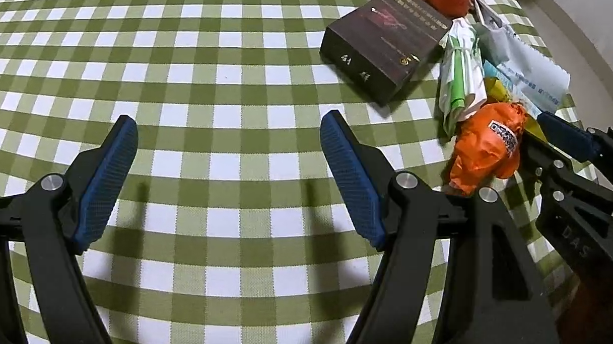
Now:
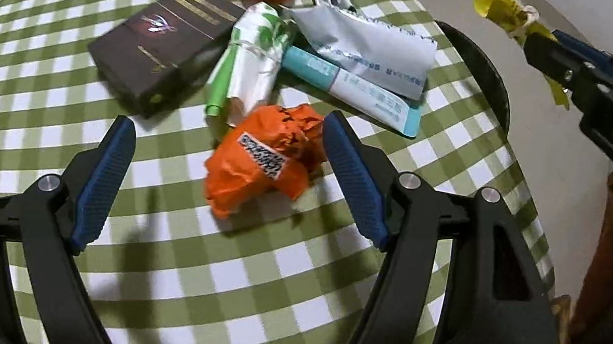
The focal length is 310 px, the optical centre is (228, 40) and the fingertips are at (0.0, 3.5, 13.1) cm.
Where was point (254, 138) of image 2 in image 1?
[502, 125]
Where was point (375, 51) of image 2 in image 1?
[533, 73]
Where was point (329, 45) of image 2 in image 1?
[504, 62]
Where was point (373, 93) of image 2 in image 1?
[530, 107]
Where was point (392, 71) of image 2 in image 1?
[542, 91]
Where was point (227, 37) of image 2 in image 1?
[442, 42]
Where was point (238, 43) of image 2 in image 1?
[460, 49]
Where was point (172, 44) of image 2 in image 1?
[406, 40]
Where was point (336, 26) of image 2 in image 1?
[509, 48]
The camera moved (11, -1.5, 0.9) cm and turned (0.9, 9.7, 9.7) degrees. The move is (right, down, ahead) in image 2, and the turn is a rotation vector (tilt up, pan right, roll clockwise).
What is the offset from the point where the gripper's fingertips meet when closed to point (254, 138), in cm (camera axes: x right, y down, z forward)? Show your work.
Match in image 1: (502, 125)
Lens distortion: too large to triangulate
Estimated depth ≈ 11.3 cm
Right of the camera = (x - centre x) × depth / focal length = (254 - 228) × 11.3 / 310 = 0.9 cm
Down from the camera = (y - centre y) × depth / focal length = (138 - 40) × 11.3 / 310 = 3.6 cm
Offset = (right, down, depth) - fingertips = (0.9, 3.6, 11.3) - (0.0, 3.5, 13.1) = (0.9, 0.1, -1.8) cm
If I closed now, would that point be between the fingertips? yes
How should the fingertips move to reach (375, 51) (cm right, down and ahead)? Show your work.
Match in image 1: (533, 73)
Lens distortion: too large to triangulate
Estimated depth ≈ 16.3 cm
Right of the camera ≈ 8.4 cm
Down from the camera ≈ 0.6 cm
Offset = (right, down, depth) - fingertips = (8.4, 0.6, 16.3) - (0.0, 3.5, 13.1) = (8.4, -2.9, 3.2) cm
If I closed now, would that point be between the fingertips? no
